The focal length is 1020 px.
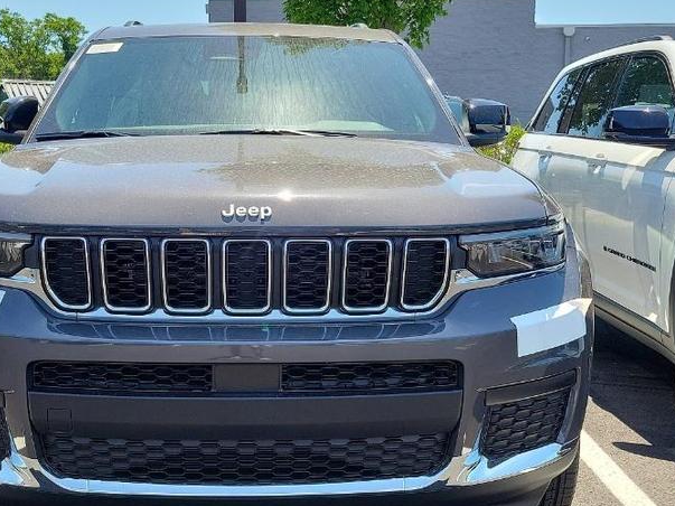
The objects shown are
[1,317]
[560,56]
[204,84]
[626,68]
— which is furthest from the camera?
[560,56]

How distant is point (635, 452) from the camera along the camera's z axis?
15.2 ft

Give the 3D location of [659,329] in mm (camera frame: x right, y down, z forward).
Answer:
(1535, 366, 4928)

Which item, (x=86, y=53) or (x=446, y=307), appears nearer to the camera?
(x=446, y=307)

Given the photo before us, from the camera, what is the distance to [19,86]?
50653 millimetres

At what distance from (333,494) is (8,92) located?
48658 mm

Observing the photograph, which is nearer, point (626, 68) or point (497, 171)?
point (497, 171)

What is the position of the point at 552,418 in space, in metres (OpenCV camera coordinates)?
(0.60, 0.46, 2.86)

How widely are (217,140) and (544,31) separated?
36467mm

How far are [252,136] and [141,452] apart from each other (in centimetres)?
147

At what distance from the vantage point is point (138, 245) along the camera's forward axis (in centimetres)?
265

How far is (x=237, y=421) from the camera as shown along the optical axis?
257cm

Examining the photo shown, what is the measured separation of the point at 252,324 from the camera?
2.63 metres

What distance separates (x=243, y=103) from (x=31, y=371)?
171 cm

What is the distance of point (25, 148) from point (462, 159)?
5.14 ft

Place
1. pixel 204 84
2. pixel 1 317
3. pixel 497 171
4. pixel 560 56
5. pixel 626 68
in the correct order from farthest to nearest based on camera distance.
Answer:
pixel 560 56
pixel 626 68
pixel 204 84
pixel 497 171
pixel 1 317

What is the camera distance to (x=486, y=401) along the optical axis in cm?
269

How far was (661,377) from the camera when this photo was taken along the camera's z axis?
6.07 m

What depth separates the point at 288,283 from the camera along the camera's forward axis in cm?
267

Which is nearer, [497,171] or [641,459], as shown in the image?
[497,171]

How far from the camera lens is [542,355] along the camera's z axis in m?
2.77

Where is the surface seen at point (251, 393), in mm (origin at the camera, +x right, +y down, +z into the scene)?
(-219, 357, 2582)

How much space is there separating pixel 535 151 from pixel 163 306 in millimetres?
4803
